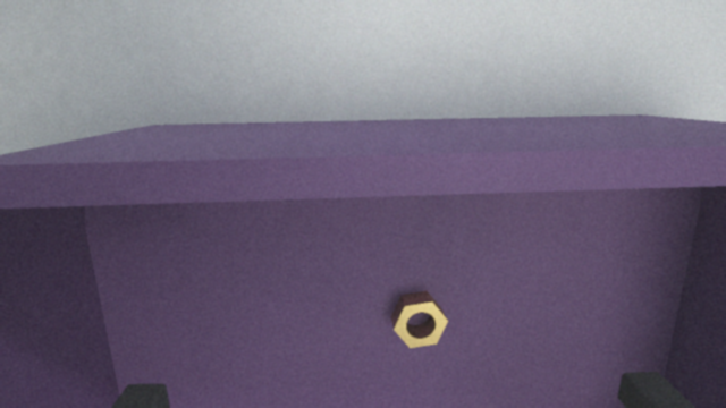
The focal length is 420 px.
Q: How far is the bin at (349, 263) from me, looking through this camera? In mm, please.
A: Around 170 mm
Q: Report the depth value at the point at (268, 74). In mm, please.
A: Around 151 mm
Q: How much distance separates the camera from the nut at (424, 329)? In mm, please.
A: Around 175 mm
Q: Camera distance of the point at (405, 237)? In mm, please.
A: Around 169 mm
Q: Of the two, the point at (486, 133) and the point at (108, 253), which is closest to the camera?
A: The point at (486, 133)
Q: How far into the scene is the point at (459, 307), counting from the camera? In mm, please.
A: Around 179 mm
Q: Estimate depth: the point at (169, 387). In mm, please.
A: Around 180 mm
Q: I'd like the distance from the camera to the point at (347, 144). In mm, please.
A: Around 91 mm
